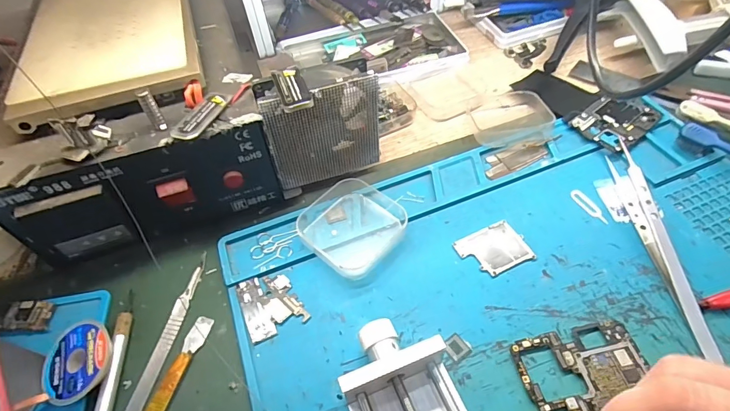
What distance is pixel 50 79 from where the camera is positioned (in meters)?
0.249

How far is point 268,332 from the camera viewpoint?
0.826ft

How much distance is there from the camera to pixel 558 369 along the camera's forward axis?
23.0 centimetres

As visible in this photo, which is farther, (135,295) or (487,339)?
(135,295)

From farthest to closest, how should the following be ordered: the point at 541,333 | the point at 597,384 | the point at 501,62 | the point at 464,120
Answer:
the point at 501,62 > the point at 464,120 > the point at 541,333 > the point at 597,384

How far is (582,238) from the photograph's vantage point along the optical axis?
0.280 metres

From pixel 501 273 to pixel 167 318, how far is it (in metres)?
0.220

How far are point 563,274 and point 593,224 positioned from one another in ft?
0.160

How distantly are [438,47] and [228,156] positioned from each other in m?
0.272

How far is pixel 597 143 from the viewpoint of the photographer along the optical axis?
32.5 centimetres

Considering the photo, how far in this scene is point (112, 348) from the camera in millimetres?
244

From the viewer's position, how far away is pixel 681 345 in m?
0.232

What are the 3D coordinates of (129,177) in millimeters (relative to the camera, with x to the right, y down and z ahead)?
(-142, -17, 248)

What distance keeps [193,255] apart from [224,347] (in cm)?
7.8

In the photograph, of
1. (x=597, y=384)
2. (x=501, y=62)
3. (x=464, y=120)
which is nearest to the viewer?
(x=597, y=384)

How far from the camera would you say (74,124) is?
8.62 inches

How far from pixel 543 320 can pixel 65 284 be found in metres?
0.317

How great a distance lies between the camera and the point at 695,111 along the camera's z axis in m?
0.329

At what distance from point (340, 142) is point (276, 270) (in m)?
0.102

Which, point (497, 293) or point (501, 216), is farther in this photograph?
point (501, 216)

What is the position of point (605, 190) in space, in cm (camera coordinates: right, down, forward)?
(17.8, -1.1, 30.4)

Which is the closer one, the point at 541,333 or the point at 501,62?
the point at 541,333

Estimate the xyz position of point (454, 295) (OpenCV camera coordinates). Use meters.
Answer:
(0.057, 0.057, 0.262)
